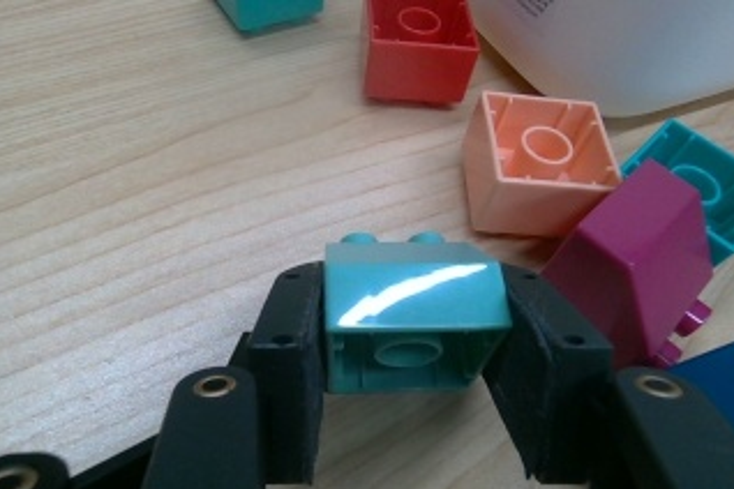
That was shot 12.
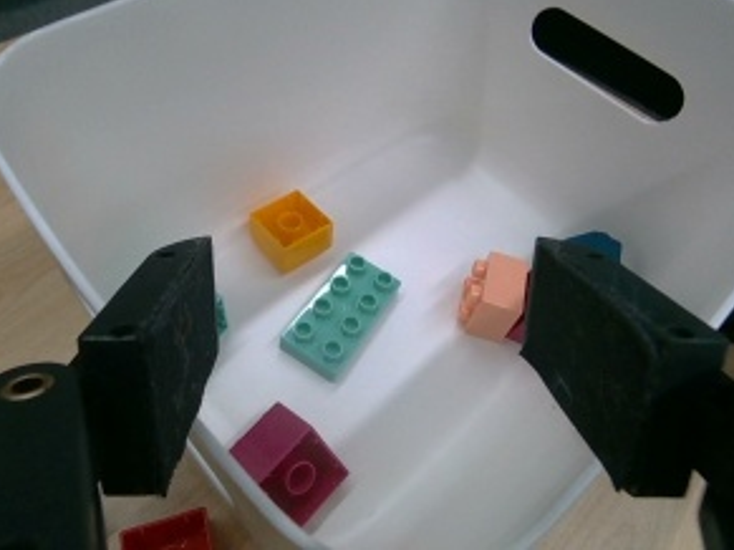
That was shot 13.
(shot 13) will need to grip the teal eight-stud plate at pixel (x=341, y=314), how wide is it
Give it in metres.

0.032 metres, roughly.

